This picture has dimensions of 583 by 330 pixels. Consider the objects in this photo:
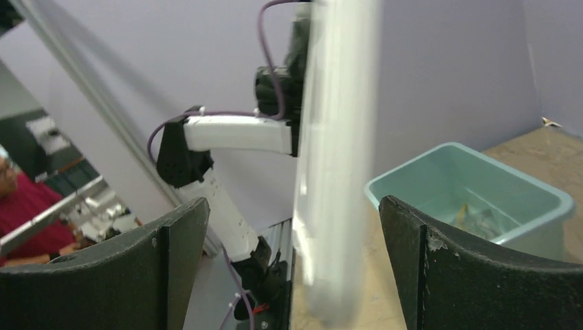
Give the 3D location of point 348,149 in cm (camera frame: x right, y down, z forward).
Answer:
(2.1, -0.8, 12.2)

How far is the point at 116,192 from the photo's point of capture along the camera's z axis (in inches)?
43.03

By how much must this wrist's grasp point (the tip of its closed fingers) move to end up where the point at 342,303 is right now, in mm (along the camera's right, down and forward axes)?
(20, 39, -28)

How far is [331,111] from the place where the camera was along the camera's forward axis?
124mm

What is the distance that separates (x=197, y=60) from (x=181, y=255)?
0.73m

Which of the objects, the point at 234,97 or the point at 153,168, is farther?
the point at 153,168

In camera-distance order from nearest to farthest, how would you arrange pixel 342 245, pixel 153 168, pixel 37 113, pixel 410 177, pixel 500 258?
pixel 500 258
pixel 342 245
pixel 410 177
pixel 153 168
pixel 37 113

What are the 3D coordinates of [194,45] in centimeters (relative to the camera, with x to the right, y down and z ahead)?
(-25.4, -30.5, 73.0)

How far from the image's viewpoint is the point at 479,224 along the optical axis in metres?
0.58

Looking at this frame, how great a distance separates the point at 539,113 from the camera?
77.5 centimetres

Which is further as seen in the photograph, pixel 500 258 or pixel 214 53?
pixel 214 53

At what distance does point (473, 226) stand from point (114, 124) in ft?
2.92

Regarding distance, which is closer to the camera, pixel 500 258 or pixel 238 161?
pixel 500 258

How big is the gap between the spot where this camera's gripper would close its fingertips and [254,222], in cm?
84.4

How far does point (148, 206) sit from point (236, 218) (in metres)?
0.67

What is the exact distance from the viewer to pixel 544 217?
364mm

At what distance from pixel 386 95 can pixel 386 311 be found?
515 millimetres

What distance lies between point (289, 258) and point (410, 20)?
2.170 feet

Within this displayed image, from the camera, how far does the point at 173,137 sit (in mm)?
485

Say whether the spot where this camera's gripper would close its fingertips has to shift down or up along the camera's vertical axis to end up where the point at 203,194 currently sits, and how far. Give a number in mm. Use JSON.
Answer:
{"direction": "down", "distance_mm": 32}

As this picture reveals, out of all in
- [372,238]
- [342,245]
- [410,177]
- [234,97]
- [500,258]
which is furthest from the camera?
[234,97]

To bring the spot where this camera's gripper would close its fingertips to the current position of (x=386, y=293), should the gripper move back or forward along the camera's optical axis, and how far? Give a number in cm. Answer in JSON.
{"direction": "forward", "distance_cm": 40.9}

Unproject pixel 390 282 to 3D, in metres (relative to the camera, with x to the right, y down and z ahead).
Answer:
(0.183, 0.220, 0.576)

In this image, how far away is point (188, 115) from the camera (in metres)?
0.52

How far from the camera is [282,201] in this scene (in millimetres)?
926

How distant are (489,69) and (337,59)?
793 millimetres

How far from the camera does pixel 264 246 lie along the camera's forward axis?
0.65 meters
